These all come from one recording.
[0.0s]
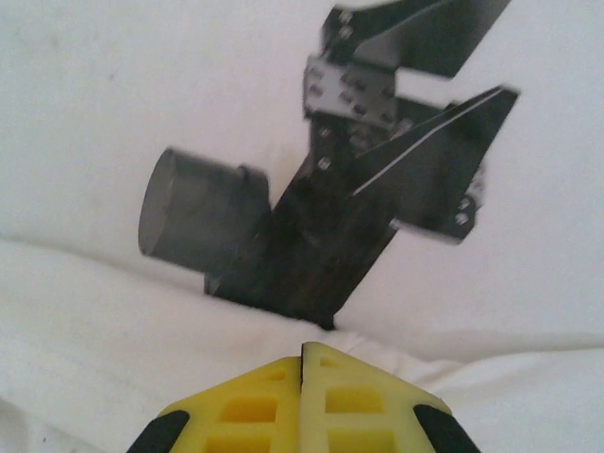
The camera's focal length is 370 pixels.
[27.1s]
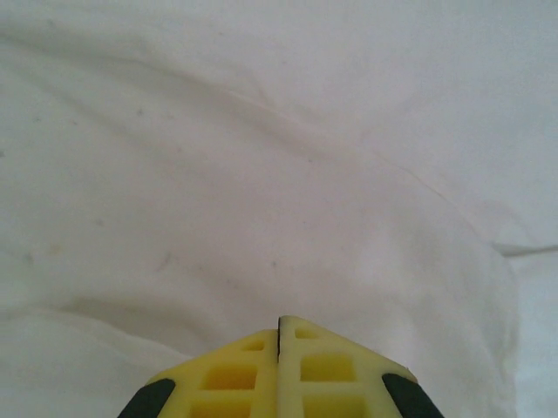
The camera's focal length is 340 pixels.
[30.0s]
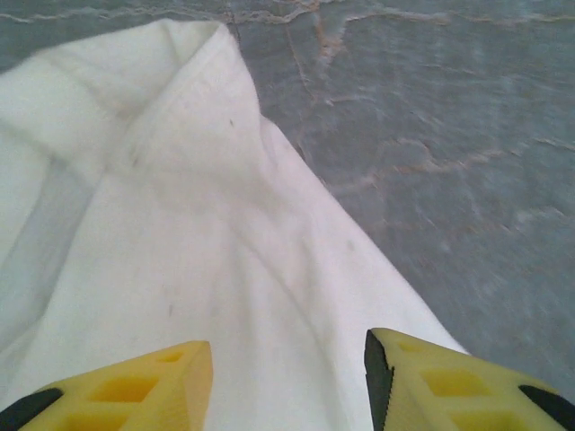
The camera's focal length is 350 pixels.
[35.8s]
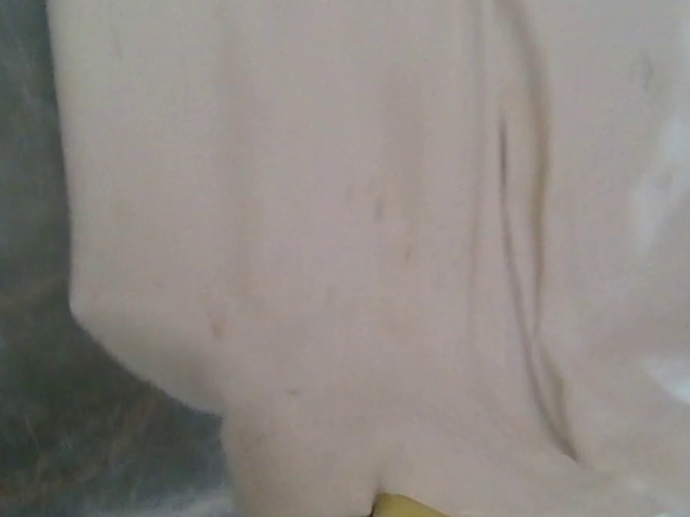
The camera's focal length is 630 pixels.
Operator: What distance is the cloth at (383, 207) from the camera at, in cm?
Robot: 16.4cm.
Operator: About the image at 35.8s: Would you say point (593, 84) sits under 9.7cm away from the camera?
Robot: No.
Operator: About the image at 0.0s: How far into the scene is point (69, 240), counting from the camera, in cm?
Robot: 12.5cm.
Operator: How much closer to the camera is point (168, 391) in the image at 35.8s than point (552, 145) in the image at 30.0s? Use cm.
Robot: 4.7cm.
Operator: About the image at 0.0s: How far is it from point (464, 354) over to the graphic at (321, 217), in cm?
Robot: 6.5cm.
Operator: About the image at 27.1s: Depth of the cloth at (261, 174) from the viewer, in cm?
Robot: 13.0cm.
